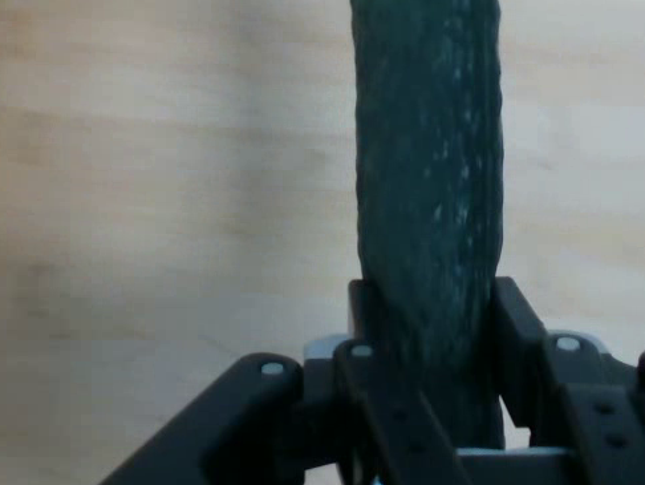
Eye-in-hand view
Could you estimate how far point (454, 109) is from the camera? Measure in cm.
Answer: Point (454, 109) sits about 18.2 centimeters away.
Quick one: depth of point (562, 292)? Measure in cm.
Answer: Somewhere near 34.6 centimeters.
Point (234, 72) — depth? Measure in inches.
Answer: Looks like 14.5 inches.
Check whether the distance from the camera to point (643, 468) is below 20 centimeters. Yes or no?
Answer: yes
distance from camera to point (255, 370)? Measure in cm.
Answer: Maybe 14.7 centimeters.
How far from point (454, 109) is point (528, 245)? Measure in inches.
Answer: The distance is about 7.2 inches.
